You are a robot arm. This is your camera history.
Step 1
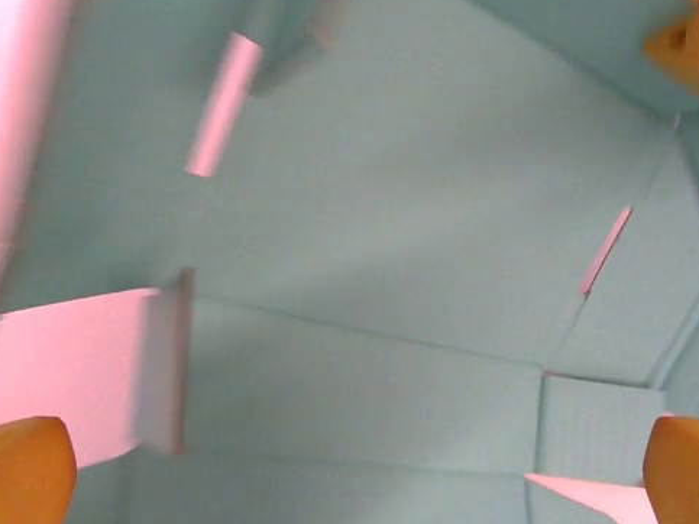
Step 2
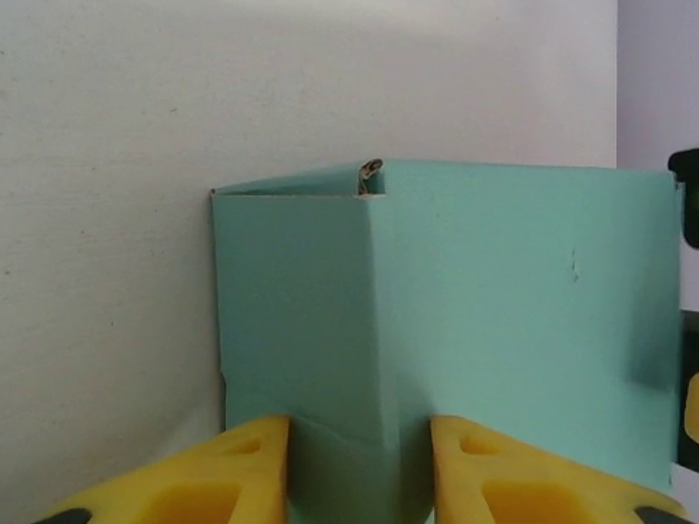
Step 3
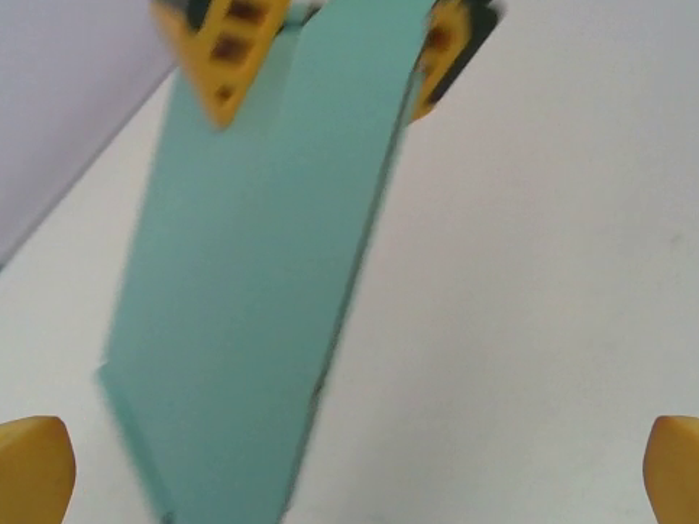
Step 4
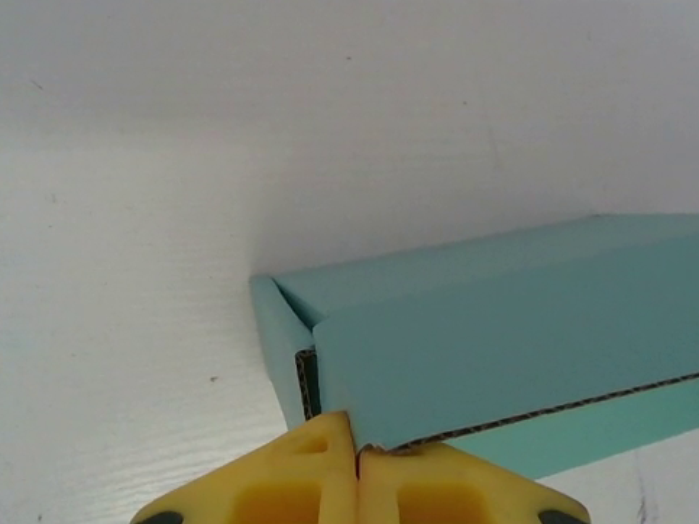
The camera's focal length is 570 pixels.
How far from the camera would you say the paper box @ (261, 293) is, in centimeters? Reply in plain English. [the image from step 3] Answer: Around 14.3cm.
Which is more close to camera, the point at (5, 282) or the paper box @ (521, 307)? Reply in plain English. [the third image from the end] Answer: The point at (5, 282) is closest.
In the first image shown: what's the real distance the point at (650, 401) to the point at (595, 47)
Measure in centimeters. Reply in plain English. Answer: ~14.7cm
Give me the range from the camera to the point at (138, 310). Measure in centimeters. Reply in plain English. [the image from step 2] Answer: Roughly 9.4cm from the viewpoint.
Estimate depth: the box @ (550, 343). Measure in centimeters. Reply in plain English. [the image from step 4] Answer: 9.8cm or so.
